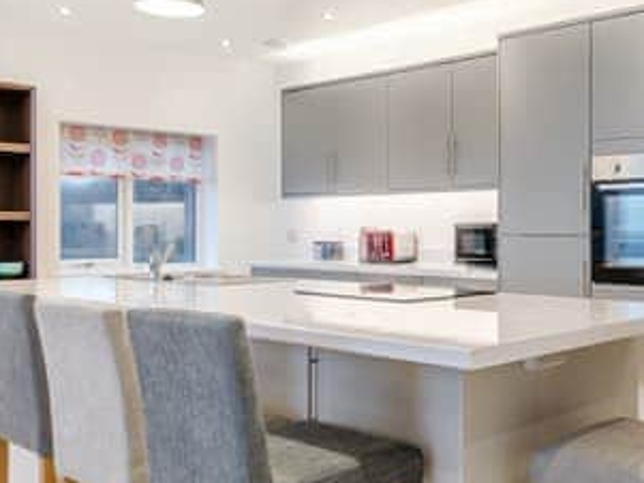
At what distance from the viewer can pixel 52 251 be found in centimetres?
563

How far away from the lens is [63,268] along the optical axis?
590 cm

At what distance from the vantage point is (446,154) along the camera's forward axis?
5.18 meters

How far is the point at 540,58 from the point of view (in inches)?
163

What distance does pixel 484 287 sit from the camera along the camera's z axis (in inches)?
186

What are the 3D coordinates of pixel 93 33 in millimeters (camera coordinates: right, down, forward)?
(-1548, -1452, 5757)

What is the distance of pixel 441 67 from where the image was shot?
5194 millimetres

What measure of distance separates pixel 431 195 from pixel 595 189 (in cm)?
193

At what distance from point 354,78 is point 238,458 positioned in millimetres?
4594

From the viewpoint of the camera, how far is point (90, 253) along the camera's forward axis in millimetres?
6118

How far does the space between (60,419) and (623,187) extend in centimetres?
276

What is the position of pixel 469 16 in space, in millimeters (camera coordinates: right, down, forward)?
(1019, -1558, 5273)

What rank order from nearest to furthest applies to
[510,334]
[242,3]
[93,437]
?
[510,334]
[93,437]
[242,3]

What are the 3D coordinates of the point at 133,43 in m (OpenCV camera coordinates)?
(-1.34, -1.45, 6.01)

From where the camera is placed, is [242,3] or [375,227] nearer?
[242,3]

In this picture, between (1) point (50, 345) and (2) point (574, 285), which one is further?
(2) point (574, 285)

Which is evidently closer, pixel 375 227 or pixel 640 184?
pixel 640 184

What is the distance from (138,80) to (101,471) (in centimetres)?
436

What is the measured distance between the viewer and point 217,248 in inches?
258

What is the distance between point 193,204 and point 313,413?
14.8ft

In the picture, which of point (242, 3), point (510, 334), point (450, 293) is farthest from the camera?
point (242, 3)

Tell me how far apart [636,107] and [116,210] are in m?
4.01

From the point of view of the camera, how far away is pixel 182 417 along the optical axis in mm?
1770
